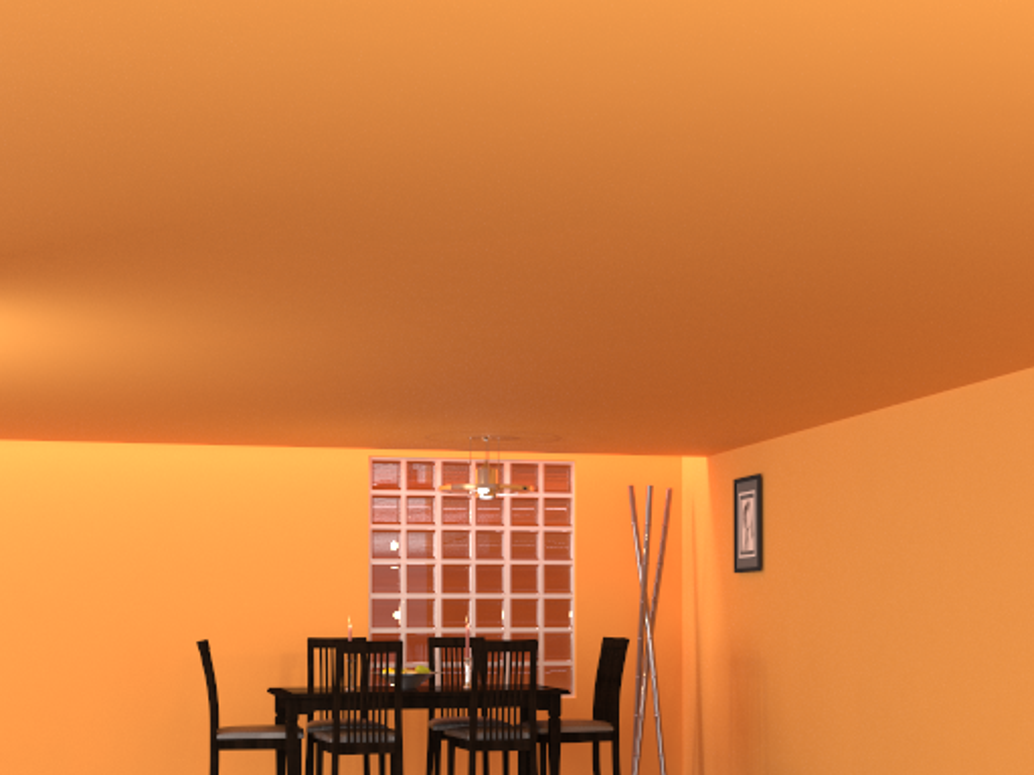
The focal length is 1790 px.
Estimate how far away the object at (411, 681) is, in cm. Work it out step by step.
Edges: (373, 676), (448, 689)
Actual span ≈ 34.3 cm
Span in the image = sqrt((448 - 373)^2 + (689 - 676)^2) = 76 px
Distance from the camera = focal length * actual span / span in the image = 1790 * 34.3 / 76 = 807.9 cm
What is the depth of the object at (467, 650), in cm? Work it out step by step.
Edges: (467, 616), (468, 688)
Actual span ≈ 32.8 cm
Span in the image = sqrt((468 - 467)^2 + (688 - 616)^2) = 72 px
Distance from the camera = focal length * actual span / span in the image = 1790 * 32.8 / 72 = 815.4 cm
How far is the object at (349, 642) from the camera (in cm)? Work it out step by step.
Edges: (350, 614), (349, 690)
Actual span ≈ 33.4 cm
Span in the image = sqrt((350 - 349)^2 + (690 - 614)^2) = 76 px
Distance from the camera = focal length * actual span / span in the image = 1790 * 33.4 / 76 = 786.7 cm
